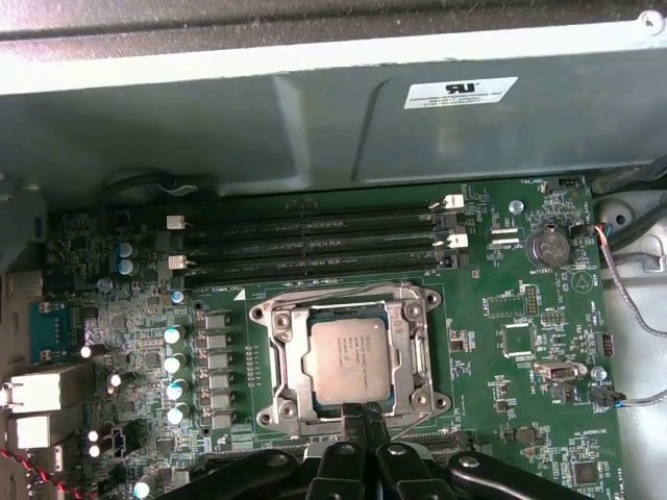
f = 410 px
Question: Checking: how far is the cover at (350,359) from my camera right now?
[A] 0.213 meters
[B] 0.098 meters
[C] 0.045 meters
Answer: A

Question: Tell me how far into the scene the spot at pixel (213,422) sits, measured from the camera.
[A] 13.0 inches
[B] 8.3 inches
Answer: B

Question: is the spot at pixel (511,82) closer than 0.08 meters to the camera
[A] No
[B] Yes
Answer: A

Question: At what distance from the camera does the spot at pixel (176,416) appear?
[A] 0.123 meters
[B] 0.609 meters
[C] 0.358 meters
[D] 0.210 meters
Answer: D

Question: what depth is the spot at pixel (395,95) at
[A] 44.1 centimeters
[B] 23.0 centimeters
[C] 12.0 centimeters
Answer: C

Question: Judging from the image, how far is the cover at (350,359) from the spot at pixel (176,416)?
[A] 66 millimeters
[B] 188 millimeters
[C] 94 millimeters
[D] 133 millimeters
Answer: C

